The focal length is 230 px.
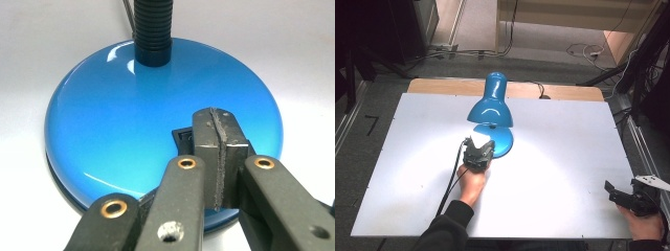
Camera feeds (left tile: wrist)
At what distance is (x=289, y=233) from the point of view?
1.74 inches

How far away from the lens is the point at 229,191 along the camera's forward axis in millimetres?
77

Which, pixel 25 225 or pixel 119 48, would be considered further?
pixel 119 48

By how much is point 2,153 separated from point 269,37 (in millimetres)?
244

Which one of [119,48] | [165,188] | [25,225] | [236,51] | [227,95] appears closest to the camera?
[165,188]

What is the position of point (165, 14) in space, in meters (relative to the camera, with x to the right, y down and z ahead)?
(-0.001, -0.063, 0.129)

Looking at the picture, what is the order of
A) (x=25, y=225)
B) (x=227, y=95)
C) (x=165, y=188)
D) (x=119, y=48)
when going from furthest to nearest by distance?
(x=119, y=48)
(x=227, y=95)
(x=25, y=225)
(x=165, y=188)

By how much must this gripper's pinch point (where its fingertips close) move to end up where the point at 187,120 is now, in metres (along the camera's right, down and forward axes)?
(-0.009, -0.005, 0.013)

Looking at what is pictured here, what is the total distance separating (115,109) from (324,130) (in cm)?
14.6

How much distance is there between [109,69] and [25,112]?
2.44 inches

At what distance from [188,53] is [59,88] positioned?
0.282 feet

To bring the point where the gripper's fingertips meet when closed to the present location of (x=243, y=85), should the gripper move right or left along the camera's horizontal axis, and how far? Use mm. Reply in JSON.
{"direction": "right", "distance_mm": 29}

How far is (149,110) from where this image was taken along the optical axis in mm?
127

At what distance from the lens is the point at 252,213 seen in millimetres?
66

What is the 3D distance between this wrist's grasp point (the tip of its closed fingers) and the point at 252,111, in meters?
0.037

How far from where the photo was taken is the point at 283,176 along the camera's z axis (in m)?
0.062

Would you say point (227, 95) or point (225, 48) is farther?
point (225, 48)

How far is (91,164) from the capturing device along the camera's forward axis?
0.108 meters

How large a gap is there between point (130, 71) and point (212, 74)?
0.053 meters

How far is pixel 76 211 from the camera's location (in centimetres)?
11.8

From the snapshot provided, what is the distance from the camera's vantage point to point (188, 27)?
228 mm

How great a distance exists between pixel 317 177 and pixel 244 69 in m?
0.084

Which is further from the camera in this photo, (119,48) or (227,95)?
(119,48)

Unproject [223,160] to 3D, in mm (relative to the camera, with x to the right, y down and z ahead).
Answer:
(19, 12, 77)

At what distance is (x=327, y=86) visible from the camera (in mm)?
185

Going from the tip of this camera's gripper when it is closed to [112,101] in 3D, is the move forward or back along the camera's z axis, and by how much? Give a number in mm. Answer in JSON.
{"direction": "forward", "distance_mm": 19}

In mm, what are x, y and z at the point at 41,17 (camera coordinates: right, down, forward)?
(-118, -102, 224)
